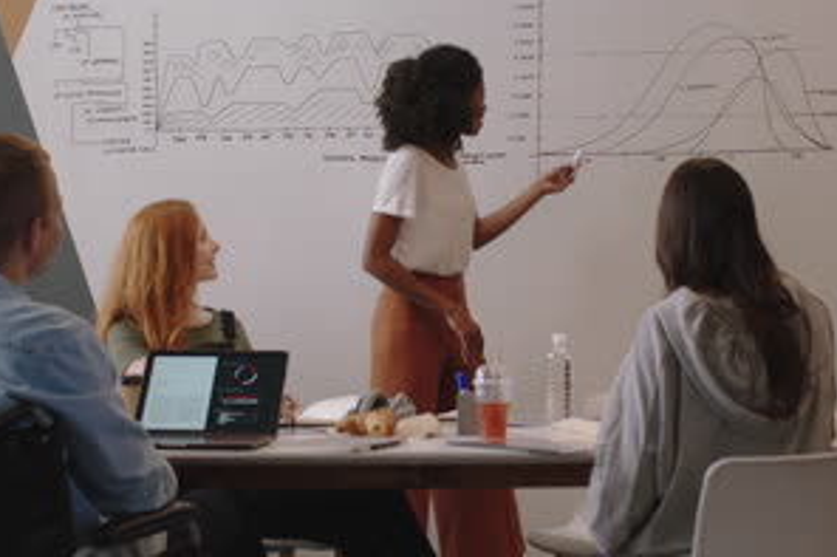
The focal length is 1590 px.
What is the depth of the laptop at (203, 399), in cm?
308.0
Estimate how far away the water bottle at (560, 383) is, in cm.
491.4
